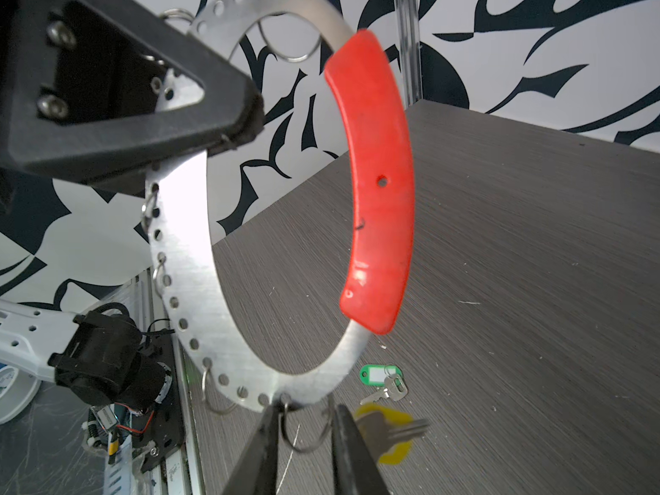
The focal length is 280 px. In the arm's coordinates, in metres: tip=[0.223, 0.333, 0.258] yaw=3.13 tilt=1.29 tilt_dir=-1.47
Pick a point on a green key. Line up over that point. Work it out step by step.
Green key: at (374, 372)
Where the gripper would land: (303, 418)
Gap right in the image ~ -0.003 m
Gap up in the image ~ 0.119 m
Image right, in the arm's axes = (cos(yaw), sin(yaw)) = (cos(3.13), sin(3.13)) = (-1.000, 0.012)
Image up, in the arm's axes = (-sin(yaw), cos(yaw)) = (-0.012, -1.000)
Move = gap right * image right + gap up * image up = -0.003 * (-1.000, 0.012) + 0.119 * (-0.012, -1.000) = (0.002, -0.119) m
Target = tip + move = (0.223, 0.333) + (0.002, -0.119) = (0.225, 0.214) m
Length of the move = sqrt(0.002**2 + (-0.119)**2) = 0.119 m
Already lined up (within 0.02 m)? 0.119 >= 0.02, so no
